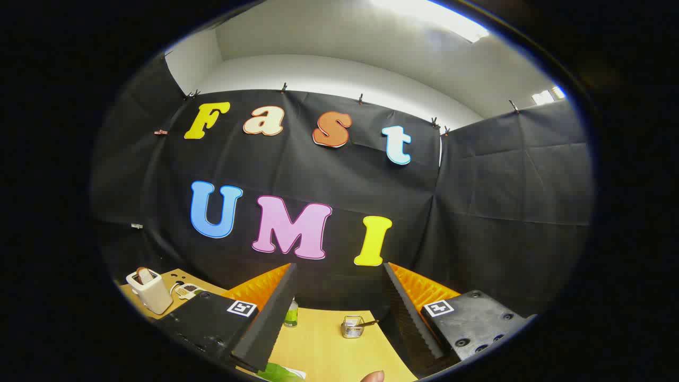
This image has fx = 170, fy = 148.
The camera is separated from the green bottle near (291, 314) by 467 millimetres.
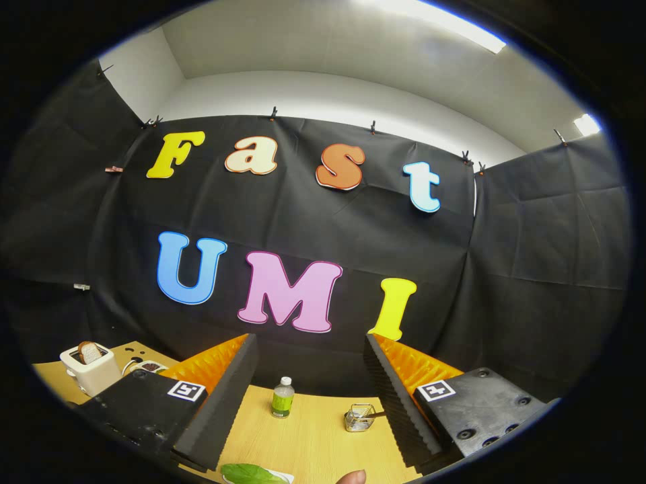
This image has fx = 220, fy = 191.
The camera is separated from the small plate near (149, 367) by 505 millimetres.
